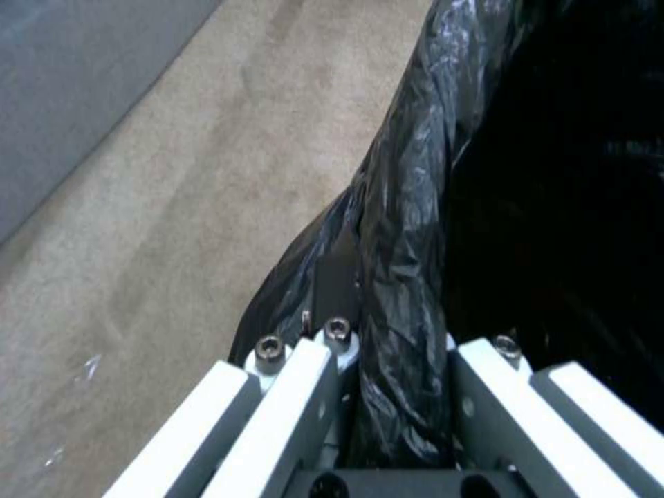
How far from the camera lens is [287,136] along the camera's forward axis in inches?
24.83

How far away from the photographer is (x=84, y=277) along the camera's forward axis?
17.39 inches

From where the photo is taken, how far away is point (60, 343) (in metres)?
0.402

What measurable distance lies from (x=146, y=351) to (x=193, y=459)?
0.411 m

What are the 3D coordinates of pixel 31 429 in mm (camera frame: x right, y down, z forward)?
(-323, 144, 359)

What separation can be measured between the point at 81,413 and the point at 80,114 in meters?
0.319

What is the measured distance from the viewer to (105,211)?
1.611ft

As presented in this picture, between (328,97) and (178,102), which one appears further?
(328,97)

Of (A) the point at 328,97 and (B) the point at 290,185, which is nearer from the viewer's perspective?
(B) the point at 290,185

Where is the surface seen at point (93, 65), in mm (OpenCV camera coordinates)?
(-347, -201, 483)

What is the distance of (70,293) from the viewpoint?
1.408 ft

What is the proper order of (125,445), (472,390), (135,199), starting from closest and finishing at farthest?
(472,390) < (125,445) < (135,199)

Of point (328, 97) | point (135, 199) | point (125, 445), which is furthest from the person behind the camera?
point (328, 97)

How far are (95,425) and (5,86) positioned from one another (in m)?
0.307

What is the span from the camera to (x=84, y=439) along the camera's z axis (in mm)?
363

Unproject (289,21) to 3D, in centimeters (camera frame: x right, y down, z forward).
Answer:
(-10.5, -41.6, 81.4)

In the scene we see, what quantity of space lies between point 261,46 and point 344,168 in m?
0.312

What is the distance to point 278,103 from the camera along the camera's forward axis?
0.668m

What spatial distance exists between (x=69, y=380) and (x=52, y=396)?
0.019m

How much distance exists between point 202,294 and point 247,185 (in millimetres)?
165

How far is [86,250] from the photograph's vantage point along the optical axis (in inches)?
18.06

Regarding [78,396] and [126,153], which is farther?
[126,153]

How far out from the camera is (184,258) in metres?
0.481
